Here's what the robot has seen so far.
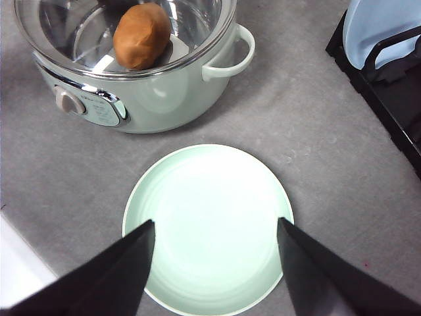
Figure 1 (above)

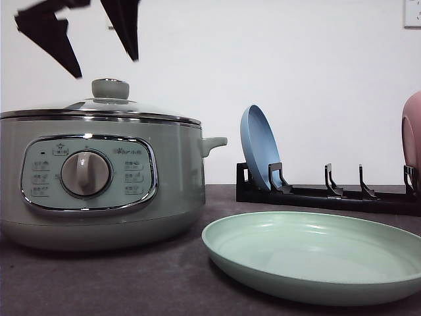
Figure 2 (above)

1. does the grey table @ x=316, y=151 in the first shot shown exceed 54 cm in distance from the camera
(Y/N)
N
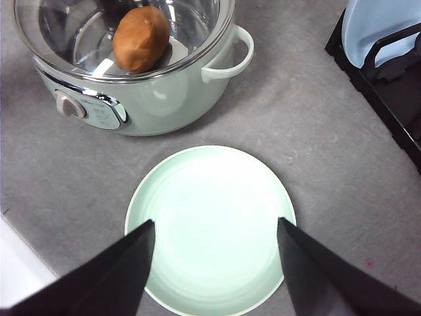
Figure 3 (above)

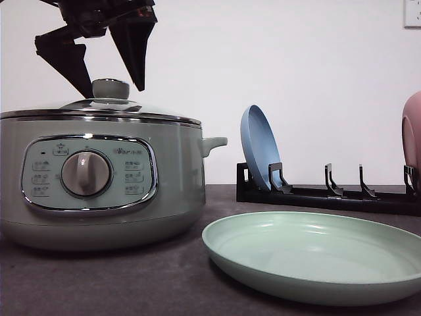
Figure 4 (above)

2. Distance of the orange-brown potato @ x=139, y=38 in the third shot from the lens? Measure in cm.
35.6
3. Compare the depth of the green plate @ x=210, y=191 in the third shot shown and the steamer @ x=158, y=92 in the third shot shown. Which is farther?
green plate
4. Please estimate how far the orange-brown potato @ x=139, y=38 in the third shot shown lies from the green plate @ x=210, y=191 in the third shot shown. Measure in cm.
20.5
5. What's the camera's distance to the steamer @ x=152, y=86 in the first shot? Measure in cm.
30.8
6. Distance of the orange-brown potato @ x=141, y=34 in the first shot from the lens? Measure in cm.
35.5
